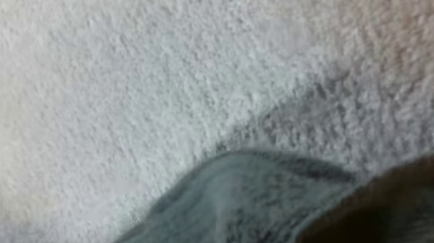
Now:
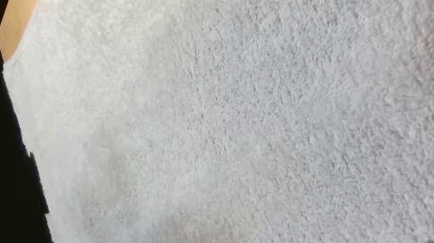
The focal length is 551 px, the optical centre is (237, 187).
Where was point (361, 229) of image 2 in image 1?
[146, 115]
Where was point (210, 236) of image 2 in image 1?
[3, 144]
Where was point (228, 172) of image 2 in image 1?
[13, 71]
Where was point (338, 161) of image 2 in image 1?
[118, 46]
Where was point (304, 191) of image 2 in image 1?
[90, 82]
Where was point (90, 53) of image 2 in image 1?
out of view
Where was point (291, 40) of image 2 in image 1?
out of view
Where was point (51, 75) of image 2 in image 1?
out of view
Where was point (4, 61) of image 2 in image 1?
out of view
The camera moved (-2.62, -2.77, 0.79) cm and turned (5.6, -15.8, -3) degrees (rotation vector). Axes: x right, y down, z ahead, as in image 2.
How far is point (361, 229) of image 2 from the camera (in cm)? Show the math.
Same point in image 1: (146, 115)
Lens distortion: small
With the camera's turn undone = (146, 115) rotated by (-5.6, 15.8, 3) degrees = (302, 169)
Disparity in y = 169 - 229 = -60 px
Pixels from centre = 169 - 187 = -18 px
Depth = (focal length * move down - pixels from centre * move ahead) / disparity = (551 * (-2.77) - (-18) * 0.79) / (-60) = (-1526.27 - (-14.22)) / (-60) = -1512.05 / (-60) = 25.2 cm
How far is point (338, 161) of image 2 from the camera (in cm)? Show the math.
Same point in image 1: (118, 46)
Lens distortion: small
With the camera's turn undone = (118, 46) rotated by (-5.6, 15.8, 3) degrees = (278, 103)
Disparity in x = 278 - 338 = -60 px
Pixels from centre = 278 - 237 = 41 px
Depth = (focal length * move right - pixels from centre * move ahead) / disparity = (551 * (-2.62) - 41 * 0.79) / (-60) = (-1443.62 - 32.39) / (-60) = -1476.01 / (-60) = 24.6 cm
